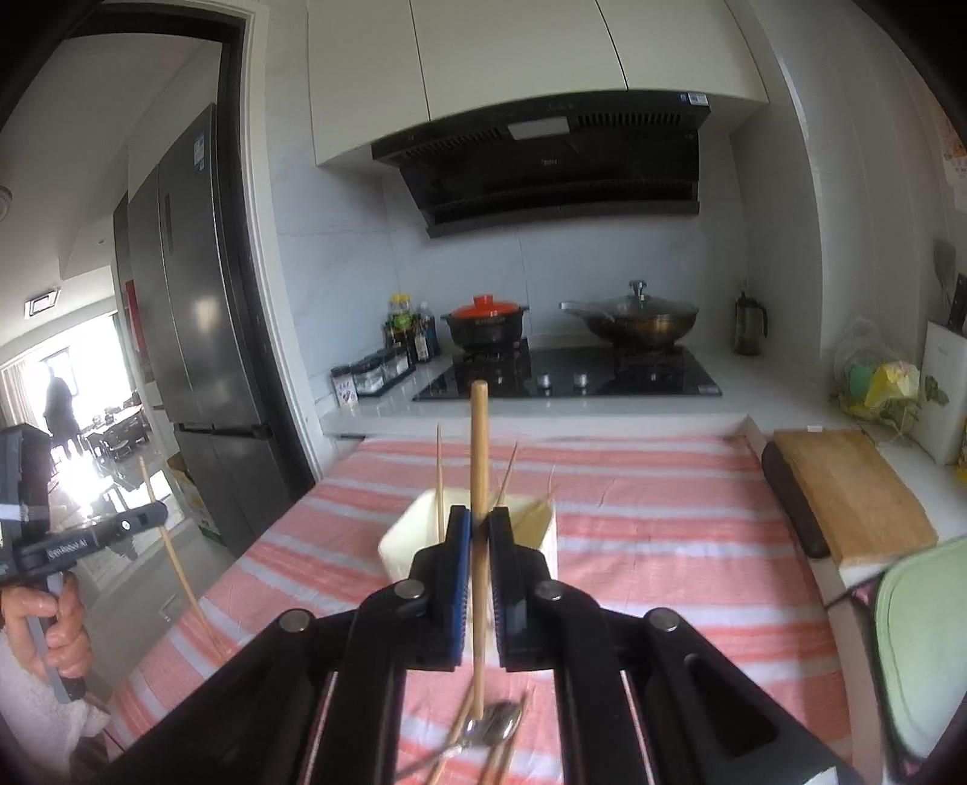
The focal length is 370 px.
**Question:** Starting from the centre of the picture, which direction leads away from the wok, left or right?
**Answer:** Left.

**Question:** If the centre marker had to be moved to sit on the fridge seen at (194, 339), should the marker go left or right?
**Answer:** Left.

**Question:** Were the wok exchanged with an item placed at the very middle of the picture, in which direction, right or left, would the wok be carried?
**Answer:** Left.

